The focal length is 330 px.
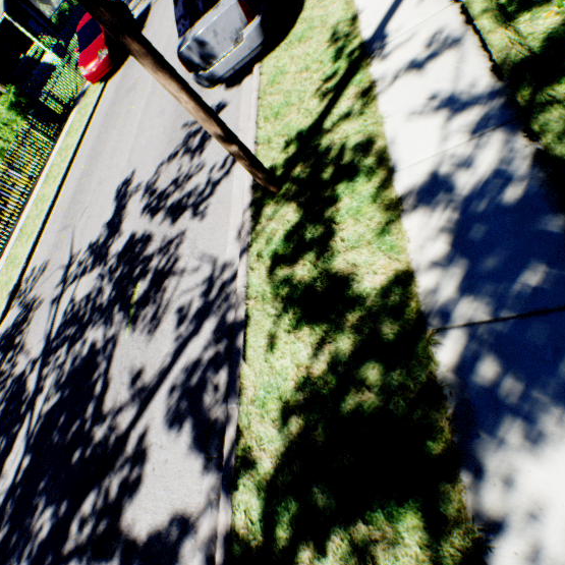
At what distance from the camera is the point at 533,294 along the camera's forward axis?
90.4 inches

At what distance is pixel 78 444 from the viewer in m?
4.87

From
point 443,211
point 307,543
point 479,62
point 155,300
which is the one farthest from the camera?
point 155,300

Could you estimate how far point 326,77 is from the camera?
4.81 m

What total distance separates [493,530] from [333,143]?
3.99 meters

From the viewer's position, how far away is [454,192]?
9.65 ft

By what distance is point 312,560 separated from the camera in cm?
244

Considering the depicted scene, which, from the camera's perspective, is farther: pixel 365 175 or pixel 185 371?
pixel 185 371

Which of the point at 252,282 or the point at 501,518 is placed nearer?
the point at 501,518

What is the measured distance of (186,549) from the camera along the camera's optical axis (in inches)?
126

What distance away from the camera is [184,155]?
269 inches

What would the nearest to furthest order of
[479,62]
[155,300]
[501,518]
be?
[501,518] < [479,62] < [155,300]

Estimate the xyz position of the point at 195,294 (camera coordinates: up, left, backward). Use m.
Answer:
(-0.17, 1.25, -4.72)

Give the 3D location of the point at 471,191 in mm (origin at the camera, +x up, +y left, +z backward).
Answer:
(805, -1679, -2853)

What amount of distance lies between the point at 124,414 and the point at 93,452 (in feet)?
2.35

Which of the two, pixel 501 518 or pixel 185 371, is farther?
pixel 185 371

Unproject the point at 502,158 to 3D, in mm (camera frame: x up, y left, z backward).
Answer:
(1090, -1927, -2813)

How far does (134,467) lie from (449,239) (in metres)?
4.36

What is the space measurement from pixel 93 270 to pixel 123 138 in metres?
4.80

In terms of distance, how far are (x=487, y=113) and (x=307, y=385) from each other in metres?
3.09

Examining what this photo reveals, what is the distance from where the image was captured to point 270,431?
3.06 metres

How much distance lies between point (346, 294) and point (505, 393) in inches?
57.5

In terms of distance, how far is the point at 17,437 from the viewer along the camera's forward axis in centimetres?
601
